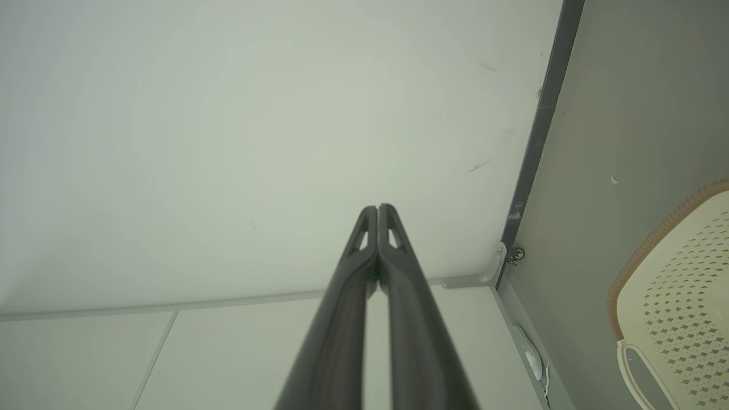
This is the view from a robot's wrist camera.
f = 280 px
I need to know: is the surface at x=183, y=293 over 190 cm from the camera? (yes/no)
no

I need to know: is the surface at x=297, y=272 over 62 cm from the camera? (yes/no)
yes

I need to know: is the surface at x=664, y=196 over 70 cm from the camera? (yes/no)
no

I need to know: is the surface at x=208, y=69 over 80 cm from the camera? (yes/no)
no

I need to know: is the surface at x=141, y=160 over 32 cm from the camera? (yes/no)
yes

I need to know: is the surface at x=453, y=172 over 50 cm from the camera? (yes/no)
yes

